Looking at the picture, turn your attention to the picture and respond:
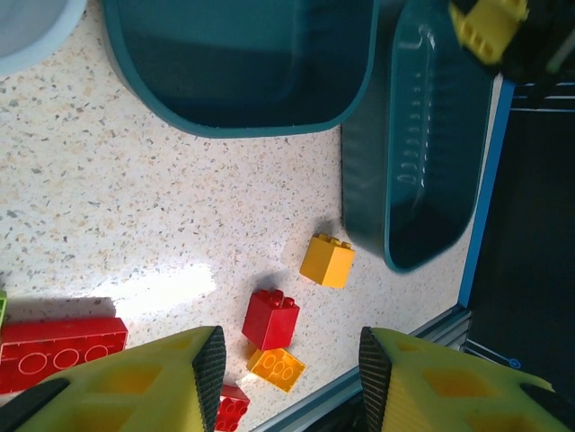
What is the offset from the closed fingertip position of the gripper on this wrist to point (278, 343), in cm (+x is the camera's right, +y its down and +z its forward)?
(-0.9, 7.6, 20.8)

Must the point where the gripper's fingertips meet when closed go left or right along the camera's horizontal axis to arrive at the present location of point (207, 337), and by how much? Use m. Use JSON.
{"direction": "left", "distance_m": 0.019}

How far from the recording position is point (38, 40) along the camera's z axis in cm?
12.6

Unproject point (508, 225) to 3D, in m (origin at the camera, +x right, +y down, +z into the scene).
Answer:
(0.375, 0.017, 0.589)

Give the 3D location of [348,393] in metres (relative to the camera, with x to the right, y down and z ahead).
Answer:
(0.078, 0.228, 0.445)

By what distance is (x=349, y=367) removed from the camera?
441 millimetres

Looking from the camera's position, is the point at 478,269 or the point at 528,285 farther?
the point at 478,269

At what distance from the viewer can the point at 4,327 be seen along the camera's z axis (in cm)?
19.3

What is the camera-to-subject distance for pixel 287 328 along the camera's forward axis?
0.993 ft

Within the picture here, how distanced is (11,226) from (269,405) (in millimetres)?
293

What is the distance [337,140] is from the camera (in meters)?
0.325

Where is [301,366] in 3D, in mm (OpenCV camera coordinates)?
(14, 148, 341)

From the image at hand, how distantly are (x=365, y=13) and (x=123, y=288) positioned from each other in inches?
9.51

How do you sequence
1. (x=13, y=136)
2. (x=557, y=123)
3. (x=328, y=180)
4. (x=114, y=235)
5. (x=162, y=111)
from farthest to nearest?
(x=557, y=123)
(x=328, y=180)
(x=114, y=235)
(x=13, y=136)
(x=162, y=111)

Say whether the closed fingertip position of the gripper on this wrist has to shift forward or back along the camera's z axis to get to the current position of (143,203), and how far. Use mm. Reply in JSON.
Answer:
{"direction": "forward", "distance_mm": 136}

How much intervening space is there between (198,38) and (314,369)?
1.137 ft

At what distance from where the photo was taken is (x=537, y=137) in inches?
21.13

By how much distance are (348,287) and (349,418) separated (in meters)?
0.198

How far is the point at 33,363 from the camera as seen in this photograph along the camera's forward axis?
0.635 ft

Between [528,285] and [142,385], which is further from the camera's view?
[528,285]

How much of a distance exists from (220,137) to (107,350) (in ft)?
0.497

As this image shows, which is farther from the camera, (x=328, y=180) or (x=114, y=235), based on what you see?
(x=328, y=180)

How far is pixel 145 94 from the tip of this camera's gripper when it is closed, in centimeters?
12.4

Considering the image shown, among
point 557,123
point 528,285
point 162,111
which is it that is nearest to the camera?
point 162,111

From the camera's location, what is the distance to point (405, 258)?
35.5cm

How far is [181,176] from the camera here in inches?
9.48

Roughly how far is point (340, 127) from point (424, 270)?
28.2cm
